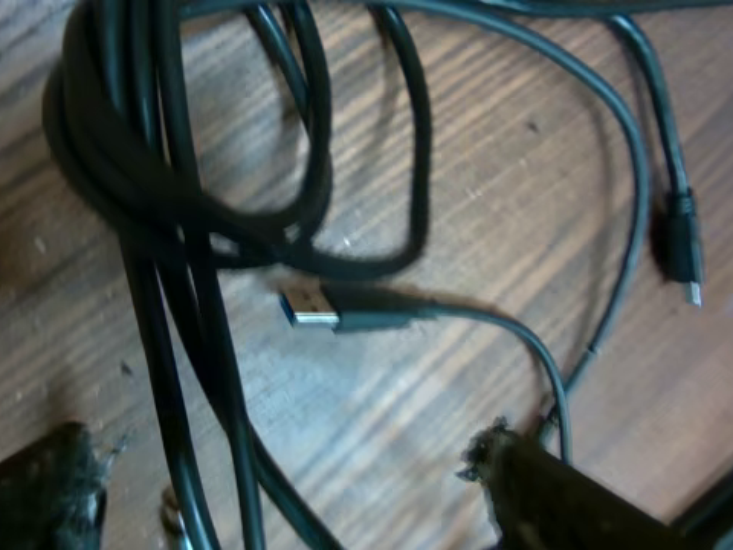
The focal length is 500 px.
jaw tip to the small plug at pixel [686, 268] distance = 6.8 in
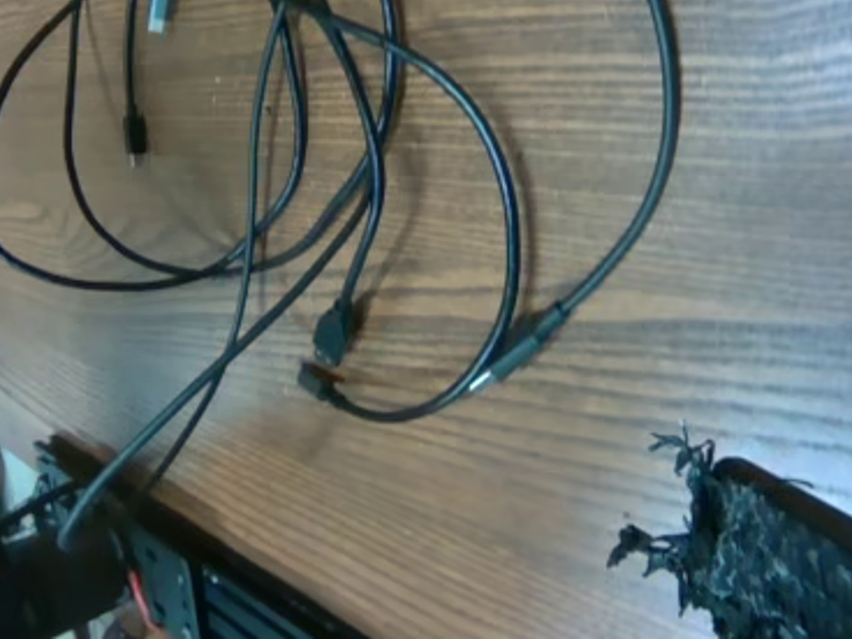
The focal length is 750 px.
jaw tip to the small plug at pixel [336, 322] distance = 9.3 in
